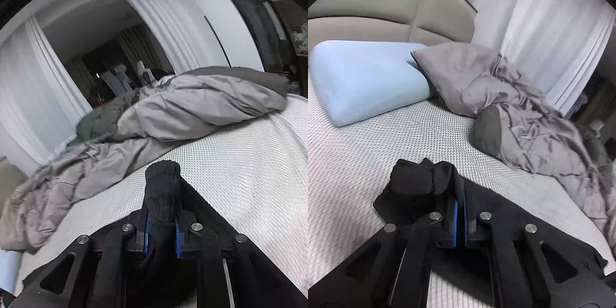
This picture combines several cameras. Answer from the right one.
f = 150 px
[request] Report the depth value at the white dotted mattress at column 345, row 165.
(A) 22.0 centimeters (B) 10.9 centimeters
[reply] A
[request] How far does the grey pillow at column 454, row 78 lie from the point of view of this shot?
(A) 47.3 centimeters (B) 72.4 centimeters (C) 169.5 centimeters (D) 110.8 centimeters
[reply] A
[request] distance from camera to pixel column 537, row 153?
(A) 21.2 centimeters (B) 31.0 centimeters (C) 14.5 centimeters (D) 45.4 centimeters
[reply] D
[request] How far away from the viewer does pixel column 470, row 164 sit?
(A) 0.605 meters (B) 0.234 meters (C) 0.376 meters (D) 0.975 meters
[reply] C
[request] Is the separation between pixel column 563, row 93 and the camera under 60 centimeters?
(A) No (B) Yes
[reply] A
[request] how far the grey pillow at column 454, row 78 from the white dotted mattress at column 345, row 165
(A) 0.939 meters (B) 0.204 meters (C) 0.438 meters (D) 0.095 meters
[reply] C
